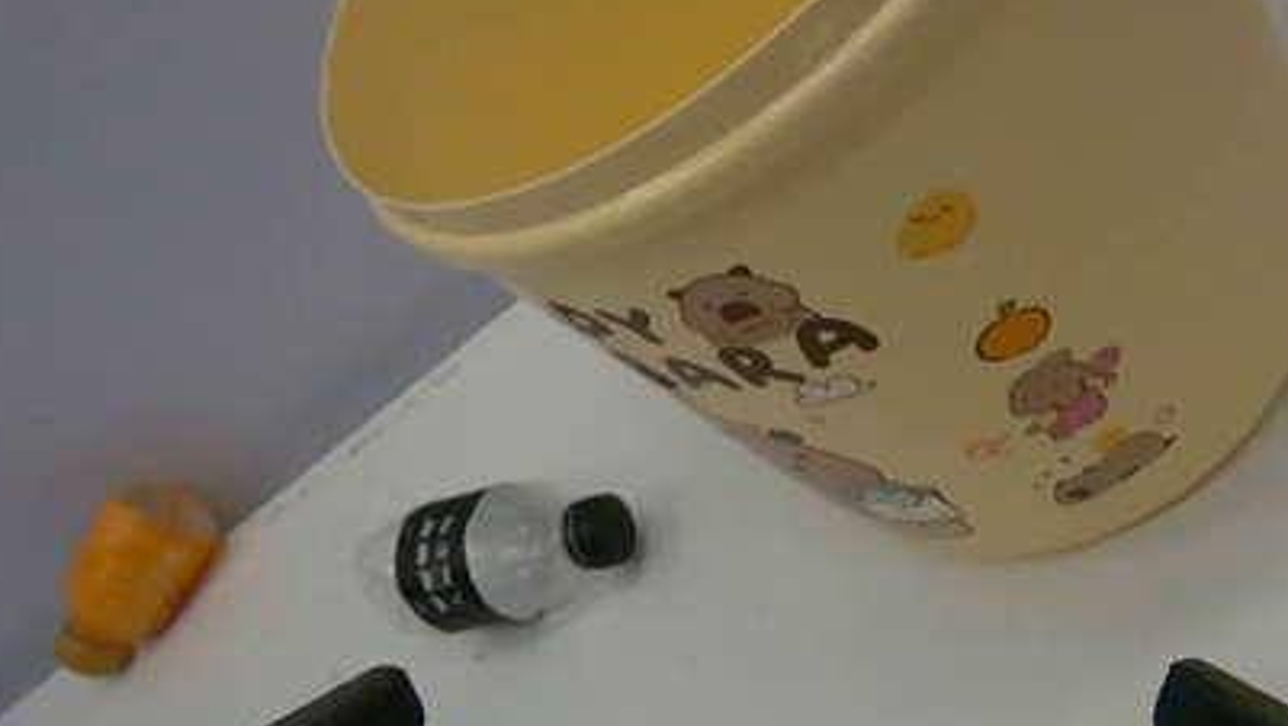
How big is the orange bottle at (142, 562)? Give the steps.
Real size: about 12.6 cm
Edge pixels: (87, 673), (179, 489)
Size in the image = sqrt((179 - 87)^2 + (673 - 489)^2) = 206 px
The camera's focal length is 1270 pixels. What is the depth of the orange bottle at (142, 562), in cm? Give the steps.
Depth = focal length * real size / size in the image = 1270 * 12.6 / 206 = 77.7 cm
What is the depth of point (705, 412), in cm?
36.8
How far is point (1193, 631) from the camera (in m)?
0.40
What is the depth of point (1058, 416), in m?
0.35
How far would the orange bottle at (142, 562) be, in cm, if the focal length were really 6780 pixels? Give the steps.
Depth = focal length * real size / size in the image = 6780 * 12.6 / 206 = 414.7 cm
